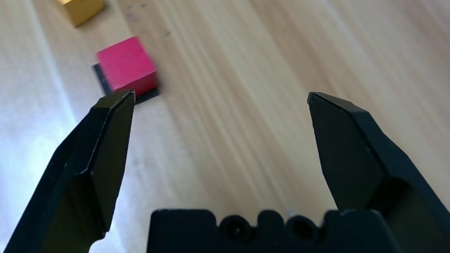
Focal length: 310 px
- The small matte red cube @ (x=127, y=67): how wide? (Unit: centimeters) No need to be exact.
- 4 centimeters.
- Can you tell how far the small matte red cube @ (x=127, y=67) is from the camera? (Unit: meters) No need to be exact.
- 0.26 meters.
